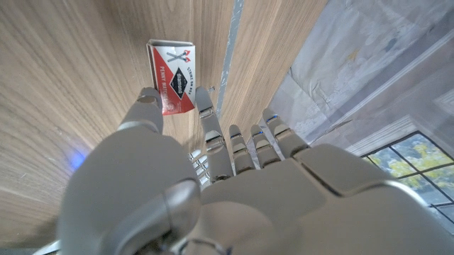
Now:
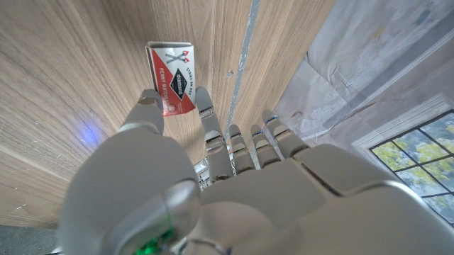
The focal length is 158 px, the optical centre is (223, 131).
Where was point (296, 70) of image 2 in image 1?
[280, 83]
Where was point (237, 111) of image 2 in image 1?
[223, 123]
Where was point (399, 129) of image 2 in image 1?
[373, 146]
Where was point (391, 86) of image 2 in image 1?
[365, 105]
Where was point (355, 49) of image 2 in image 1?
[333, 68]
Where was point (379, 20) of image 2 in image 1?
[354, 44]
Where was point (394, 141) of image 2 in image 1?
[369, 156]
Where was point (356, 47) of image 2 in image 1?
[334, 66]
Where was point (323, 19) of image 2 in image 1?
[304, 38]
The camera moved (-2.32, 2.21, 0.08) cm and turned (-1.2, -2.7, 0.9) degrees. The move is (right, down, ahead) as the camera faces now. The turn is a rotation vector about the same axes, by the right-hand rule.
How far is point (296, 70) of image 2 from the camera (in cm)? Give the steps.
Same point in image 1: (280, 83)
Lens distortion: small, but non-square pixels can throw off triangulation
Estimated depth ≈ 51.3 cm
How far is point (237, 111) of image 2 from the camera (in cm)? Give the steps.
Same point in image 1: (223, 123)
Lens distortion: small
Corrected for the turn = (223, 123) rotated by (1.2, 2.7, -0.9) degrees = (230, 120)
Parallax in y = 120 - 111 = 9 px, too small to triangulate
Estimated depth ≈ 47.7 cm
